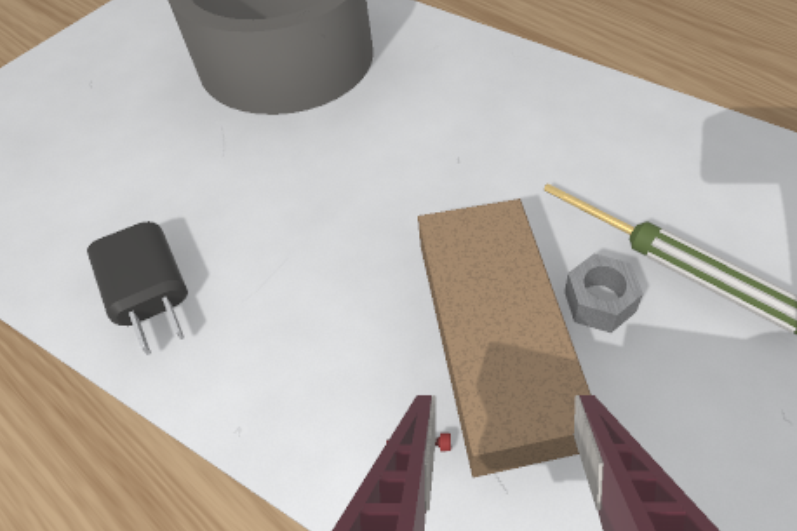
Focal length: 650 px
- tool tip to the plug at pixel (138,277) along axis: 3 inches
- fingertip-to-screwdriver at pixel (710,270) lateral offset: right: 3 inches
- the screwdriver at pixel (710,270) axial distance ahead of gripper: 4 inches
- delta to the nut at pixel (609,279) (gripper frame): right: 2 inches, up: 0 inches, forward: 4 inches
- vertical fingertip jog to the roll of tape at pixel (282,47) in wrist frame: up: 4 inches
